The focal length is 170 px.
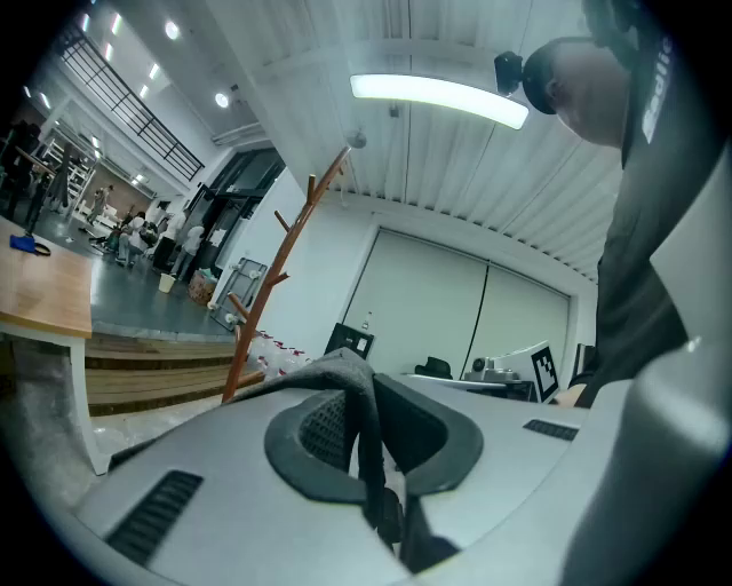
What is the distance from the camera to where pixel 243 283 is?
7.757 ft

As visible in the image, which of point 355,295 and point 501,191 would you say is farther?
point 355,295

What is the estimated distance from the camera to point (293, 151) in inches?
68.17

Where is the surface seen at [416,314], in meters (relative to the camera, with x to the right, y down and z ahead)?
(0.671, 0.310, 2.250)

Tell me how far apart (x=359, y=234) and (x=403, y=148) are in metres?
1.28

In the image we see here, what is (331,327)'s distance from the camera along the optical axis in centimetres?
216.7

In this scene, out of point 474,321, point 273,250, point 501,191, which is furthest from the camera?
point 273,250

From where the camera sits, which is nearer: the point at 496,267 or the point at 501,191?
the point at 501,191

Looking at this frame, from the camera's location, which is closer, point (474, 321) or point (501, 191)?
point (501, 191)

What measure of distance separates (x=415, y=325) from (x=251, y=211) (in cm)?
425.6

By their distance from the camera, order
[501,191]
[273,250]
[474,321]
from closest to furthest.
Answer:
[501,191], [474,321], [273,250]

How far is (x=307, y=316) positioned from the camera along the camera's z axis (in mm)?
2220

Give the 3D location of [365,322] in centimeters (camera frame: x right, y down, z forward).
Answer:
(-1.5, 33.6, 184.0)

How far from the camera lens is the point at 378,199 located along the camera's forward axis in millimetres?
2405

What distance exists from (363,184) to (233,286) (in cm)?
253.3

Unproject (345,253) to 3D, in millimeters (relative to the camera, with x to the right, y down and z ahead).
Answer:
(-297, -536, 2411)

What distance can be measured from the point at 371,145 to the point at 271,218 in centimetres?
211.0

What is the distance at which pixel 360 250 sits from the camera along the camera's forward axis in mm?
2408

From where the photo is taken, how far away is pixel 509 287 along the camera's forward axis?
7.177 ft

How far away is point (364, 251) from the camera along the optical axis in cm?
238.9

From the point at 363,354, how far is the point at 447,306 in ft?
4.60

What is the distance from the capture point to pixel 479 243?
2111 millimetres

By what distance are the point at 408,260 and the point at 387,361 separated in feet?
4.71
